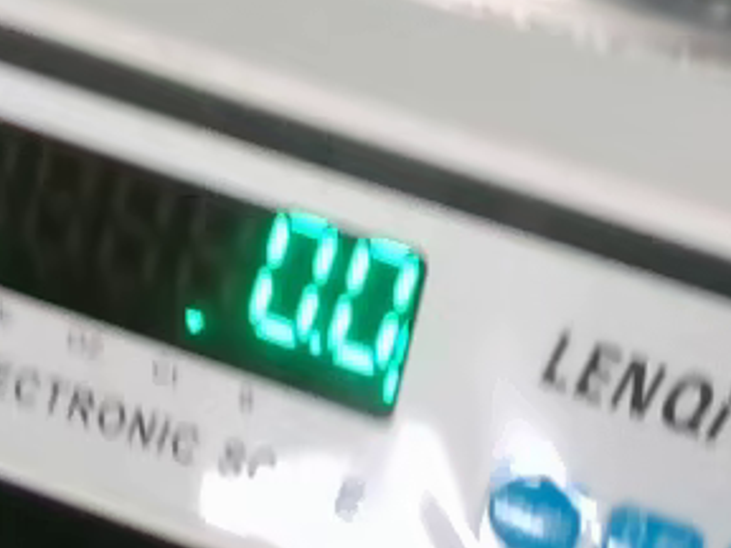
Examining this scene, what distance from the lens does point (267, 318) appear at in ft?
0.680

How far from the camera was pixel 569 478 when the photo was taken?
198 millimetres

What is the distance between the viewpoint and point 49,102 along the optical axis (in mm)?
209

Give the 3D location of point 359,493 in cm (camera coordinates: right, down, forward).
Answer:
(-0.1, 3.0, 20.9)

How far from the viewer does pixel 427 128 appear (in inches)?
7.59

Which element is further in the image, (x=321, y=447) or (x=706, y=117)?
(x=321, y=447)

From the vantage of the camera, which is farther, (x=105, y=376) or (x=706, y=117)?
(x=105, y=376)

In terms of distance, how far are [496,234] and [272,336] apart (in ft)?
0.114

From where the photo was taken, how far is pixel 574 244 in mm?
190

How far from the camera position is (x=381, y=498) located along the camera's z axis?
0.684 feet

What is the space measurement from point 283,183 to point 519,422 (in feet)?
0.141

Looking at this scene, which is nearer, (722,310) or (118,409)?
(722,310)

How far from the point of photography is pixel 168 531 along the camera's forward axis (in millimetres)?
222

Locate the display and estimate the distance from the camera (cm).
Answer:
[326,298], 20.4 cm

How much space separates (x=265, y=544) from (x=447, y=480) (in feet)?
0.096

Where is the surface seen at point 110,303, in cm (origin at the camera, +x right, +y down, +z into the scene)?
(-3.4, 0.4, 21.5)

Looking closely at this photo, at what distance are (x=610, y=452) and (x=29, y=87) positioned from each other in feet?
0.293

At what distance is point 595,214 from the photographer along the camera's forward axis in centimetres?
18.8
